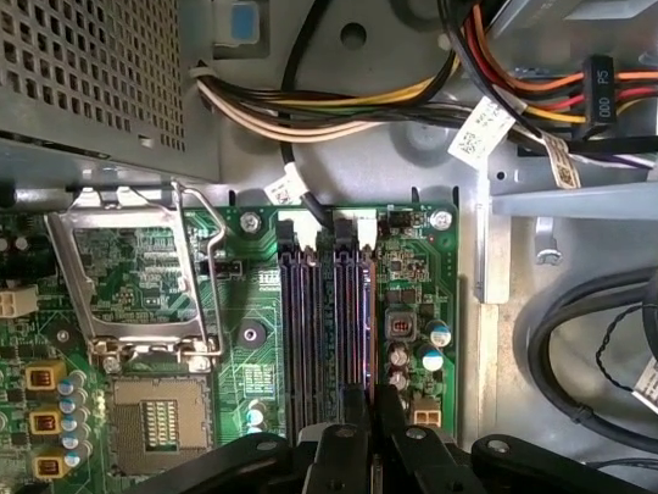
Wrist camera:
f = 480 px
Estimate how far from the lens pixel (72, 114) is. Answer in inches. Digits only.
4
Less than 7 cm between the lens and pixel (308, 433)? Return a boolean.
False
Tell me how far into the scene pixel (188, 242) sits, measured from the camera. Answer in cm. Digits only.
16
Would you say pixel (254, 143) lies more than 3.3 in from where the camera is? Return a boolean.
True
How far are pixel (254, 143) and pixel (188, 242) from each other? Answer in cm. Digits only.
5
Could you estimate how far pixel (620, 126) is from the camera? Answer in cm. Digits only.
18
